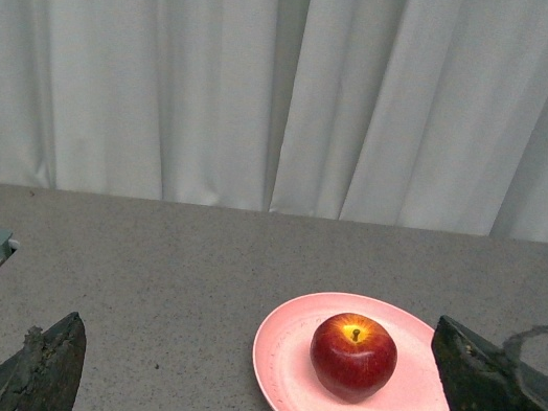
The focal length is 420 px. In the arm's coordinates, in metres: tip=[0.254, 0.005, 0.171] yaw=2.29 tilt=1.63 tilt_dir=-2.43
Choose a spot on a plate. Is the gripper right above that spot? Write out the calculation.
Plate: at (296, 387)
Going straight down, the gripper lands: below the image
Error right in the image ≈ 0.080 m
Error up in the image ≈ 0.240 m
Image right, in the arm's axes = (cos(yaw), sin(yaw)) = (cos(2.29), sin(2.29)) = (-0.659, 0.752)
Image up, in the arm's axes = (-sin(yaw), cos(yaw)) = (-0.752, -0.659)
Move = error right × image right + error up × image up = 0.080 × (-0.659, 0.752) + 0.240 × (-0.752, -0.659) = (-0.233, -0.098) m
New position = tip + move = (0.254, 0.005) + (-0.233, -0.098) = (0.021, -0.093) m
Length of the move = √((-0.233)² + (-0.098)²) = 0.253 m
Lined up (within 0.02 m)? 0.253 ≥ 0.02, so no
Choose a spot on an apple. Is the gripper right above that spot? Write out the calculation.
Apple: at (354, 356)
Going straight down, the gripper lands: below the image
Error right in the image ≈ 0.122 m
Error up in the image ≈ 0.217 m
Image right, in the arm's axes = (cos(yaw), sin(yaw)) = (cos(2.29), sin(2.29)) = (-0.659, 0.752)
Image up, in the arm's axes = (-sin(yaw), cos(yaw)) = (-0.752, -0.659)
Move = error right × image right + error up × image up = 0.122 × (-0.659, 0.752) + 0.217 × (-0.752, -0.659) = (-0.244, -0.051) m
New position = tip + move = (0.254, 0.005) + (-0.244, -0.051) = (0.010, -0.046) m
Length of the move = √((-0.244)² + (-0.051)²) = 0.249 m
Lined up (within 0.02 m)? 0.249 ≥ 0.02, so no
